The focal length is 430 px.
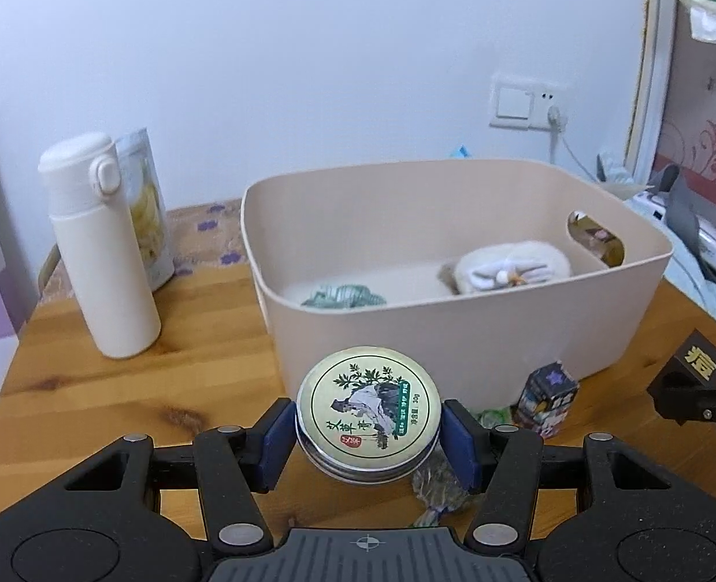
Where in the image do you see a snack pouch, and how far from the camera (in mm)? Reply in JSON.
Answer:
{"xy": [149, 217], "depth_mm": 393}

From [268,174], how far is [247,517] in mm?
593

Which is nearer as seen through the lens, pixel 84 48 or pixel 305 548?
pixel 305 548

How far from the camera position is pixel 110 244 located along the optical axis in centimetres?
27.7

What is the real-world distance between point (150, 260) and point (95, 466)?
362 mm

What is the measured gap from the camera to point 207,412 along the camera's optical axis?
0.931 feet

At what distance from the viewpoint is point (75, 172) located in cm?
23.7

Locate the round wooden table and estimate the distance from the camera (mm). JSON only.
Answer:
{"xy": [80, 390], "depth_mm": 293}

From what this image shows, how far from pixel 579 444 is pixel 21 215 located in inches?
28.98

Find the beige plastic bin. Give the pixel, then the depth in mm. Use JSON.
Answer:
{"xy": [446, 344], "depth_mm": 209}

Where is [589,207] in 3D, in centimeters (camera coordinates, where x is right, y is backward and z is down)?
(20.9, -34.8, -7.8)

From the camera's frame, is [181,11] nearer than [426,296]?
No

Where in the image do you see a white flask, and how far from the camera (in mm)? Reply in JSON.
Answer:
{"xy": [98, 245], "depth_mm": 270}

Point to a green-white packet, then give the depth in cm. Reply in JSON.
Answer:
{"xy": [345, 296], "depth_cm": 35.4}

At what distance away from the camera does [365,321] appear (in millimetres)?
188

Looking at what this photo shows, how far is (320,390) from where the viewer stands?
145mm

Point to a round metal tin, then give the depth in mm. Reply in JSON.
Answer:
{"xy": [367, 410], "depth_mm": 139}

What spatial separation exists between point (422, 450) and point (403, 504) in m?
0.123

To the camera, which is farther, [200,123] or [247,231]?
[200,123]

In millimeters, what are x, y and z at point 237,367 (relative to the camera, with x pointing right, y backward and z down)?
(-93, -323, 59)

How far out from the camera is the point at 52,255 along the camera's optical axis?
18.77 inches

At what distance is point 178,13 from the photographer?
1.449 ft

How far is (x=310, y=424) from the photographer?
0.135 m
